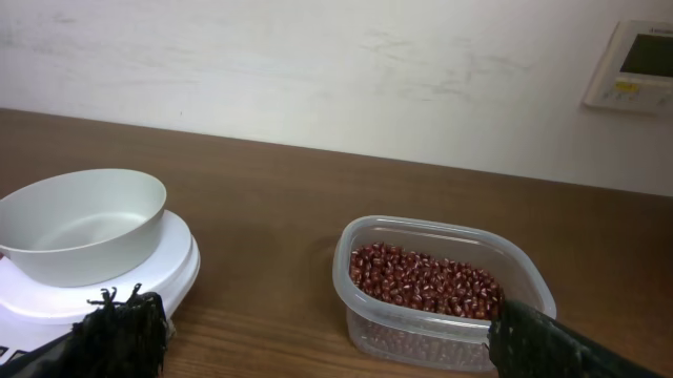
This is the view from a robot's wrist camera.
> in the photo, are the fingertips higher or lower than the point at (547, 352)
higher
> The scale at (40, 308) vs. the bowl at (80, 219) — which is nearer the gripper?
the scale
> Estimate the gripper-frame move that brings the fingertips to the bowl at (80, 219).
23.6 cm left, 8.6 cm down, 20.0 cm forward
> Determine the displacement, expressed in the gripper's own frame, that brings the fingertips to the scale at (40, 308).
21.1 cm left, 10.8 cm down, 11.1 cm forward
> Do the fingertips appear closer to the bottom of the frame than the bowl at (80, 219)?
yes
